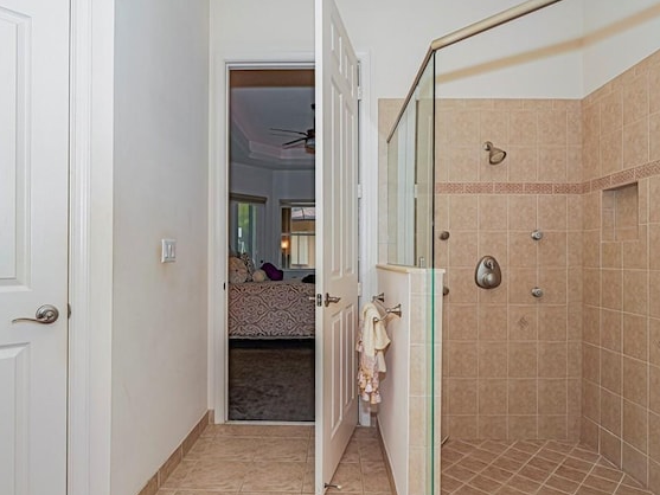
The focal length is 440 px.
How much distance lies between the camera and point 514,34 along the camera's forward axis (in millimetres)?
2751

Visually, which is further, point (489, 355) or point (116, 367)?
point (489, 355)

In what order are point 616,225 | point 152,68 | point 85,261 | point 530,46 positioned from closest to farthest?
point 85,261 → point 152,68 → point 616,225 → point 530,46

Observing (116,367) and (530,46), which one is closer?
(116,367)

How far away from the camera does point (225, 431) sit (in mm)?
2692

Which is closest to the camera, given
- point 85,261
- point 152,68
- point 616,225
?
point 85,261

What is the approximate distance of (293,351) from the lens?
16.2 ft

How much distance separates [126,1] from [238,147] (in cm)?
566

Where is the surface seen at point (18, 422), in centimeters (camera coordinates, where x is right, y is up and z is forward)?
(-105, -59, 149)

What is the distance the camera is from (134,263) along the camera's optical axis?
1787mm

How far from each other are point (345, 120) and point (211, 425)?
2044 millimetres

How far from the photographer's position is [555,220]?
8.45 feet

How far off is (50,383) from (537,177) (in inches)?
103

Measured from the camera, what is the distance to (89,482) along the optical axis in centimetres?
160

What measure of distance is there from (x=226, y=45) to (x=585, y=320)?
281 centimetres

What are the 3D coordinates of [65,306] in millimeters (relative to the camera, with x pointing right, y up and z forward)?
(-947, -211, 1584)

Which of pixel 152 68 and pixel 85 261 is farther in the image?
pixel 152 68

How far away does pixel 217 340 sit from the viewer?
9.26 ft

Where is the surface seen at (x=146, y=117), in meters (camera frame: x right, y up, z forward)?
(-0.80, 0.56, 1.90)

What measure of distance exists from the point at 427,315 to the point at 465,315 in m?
1.16

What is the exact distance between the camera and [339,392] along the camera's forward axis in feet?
7.27

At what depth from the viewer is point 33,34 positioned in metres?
1.53

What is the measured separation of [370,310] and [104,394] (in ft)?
3.62
